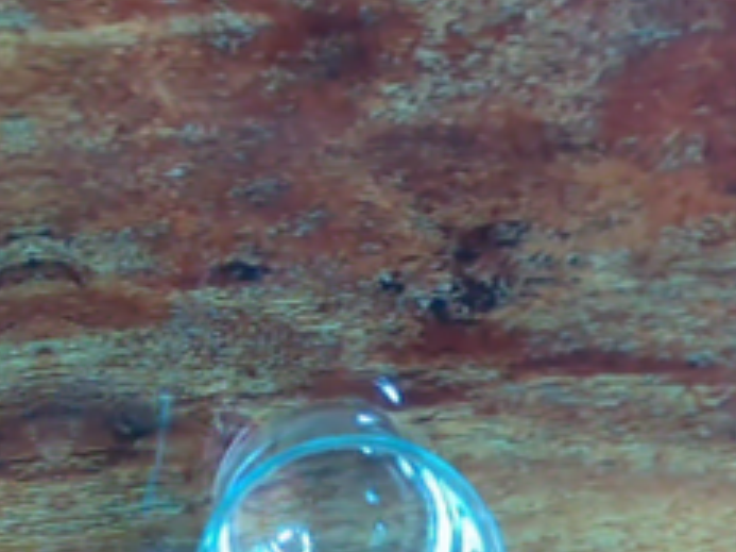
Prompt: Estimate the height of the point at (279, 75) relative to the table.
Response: About 0.0 cm

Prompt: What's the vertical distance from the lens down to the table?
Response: About 53.1 cm

